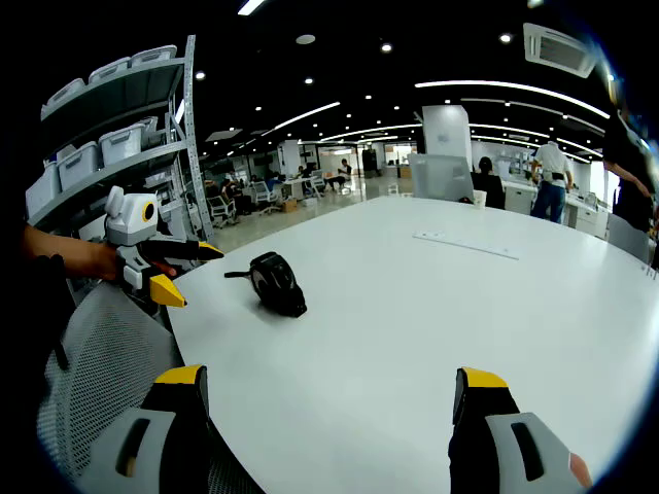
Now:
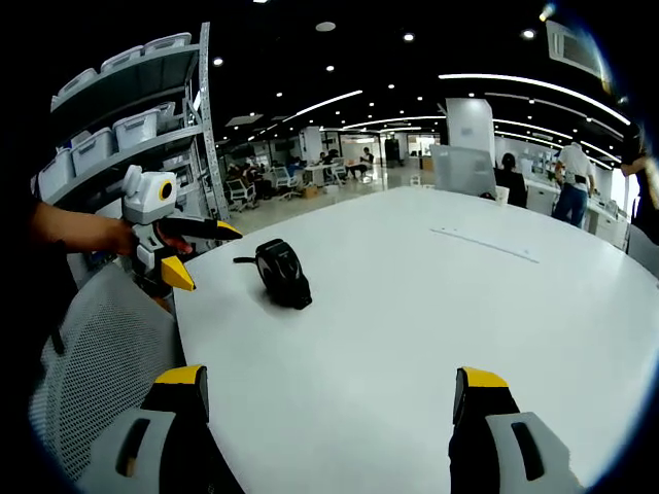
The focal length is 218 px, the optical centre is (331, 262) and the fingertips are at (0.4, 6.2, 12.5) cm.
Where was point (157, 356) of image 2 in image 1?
[157, 368]
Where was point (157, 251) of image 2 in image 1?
[144, 271]
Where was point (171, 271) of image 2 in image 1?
[160, 288]
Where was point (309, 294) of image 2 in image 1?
[303, 303]
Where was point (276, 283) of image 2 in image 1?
[271, 294]
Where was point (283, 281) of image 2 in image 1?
[279, 291]
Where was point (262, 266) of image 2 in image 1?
[257, 278]
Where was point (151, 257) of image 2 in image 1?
[139, 277]
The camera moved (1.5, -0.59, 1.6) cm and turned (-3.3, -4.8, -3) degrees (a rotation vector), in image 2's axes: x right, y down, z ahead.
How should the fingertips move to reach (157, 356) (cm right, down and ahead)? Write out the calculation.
Same point in image 1: (157, 368)
Lens distortion: large, but it has little effect on this depth
Corrected for the turn = (157, 368) rotated by (3.3, 4.8, 3) degrees = (184, 339)
Disparity in x = 184 - 157 = 27 px
Pixels from centre = 184 - 331 = -147 px
Depth = (focal length * move right - pixels from centre * move ahead) / disparity = (218 * 1.5 - (-147) * 1.6) / 27 = (327 - (-235.2)) / 27 = 562.2 / 27 = 20.8 cm
Right of the camera: about -24.2 cm
Down from the camera: about 13.0 cm
From the fingertips = (right, down, depth) - fingertips = (-24.2, 13.0, 20.8) - (0.4, 6.2, 12.5) = (-24.6, 6.8, 8.3) cm
Between the fingers? no
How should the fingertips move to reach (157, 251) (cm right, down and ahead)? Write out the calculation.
Same point in image 1: (144, 271)
Lens distortion: too large to triangulate
Depth: about 19.5 cm
Right of the camera: about -20.5 cm
Down from the camera: about -1.3 cm
From the fingertips = (right, down, depth) - fingertips = (-20.5, -1.3, 19.5) - (0.4, 6.2, 12.5) = (-20.9, -7.5, 7.0) cm
Between the fingers? no
